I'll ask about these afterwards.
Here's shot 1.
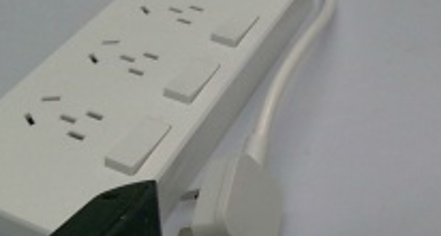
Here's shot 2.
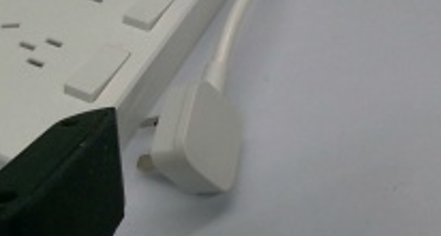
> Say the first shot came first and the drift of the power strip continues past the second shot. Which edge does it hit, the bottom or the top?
The top.
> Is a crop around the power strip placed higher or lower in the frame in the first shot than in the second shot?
Lower.
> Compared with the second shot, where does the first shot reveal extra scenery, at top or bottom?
Top.
